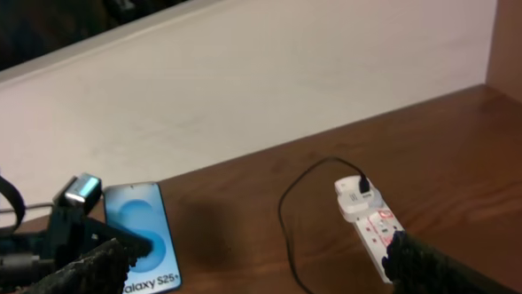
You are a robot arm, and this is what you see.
If I wanted my jaws lined up with the phone, how far would I slide sideways? Use a full sentence. -> The lateral move that lines the hand up with the phone is 151 mm to the left.
Approach-axis distance from fingertips to the phone, please. Use a full sentence. -> Along the tool axis, the phone sits beyond the tool tip by 244 mm.
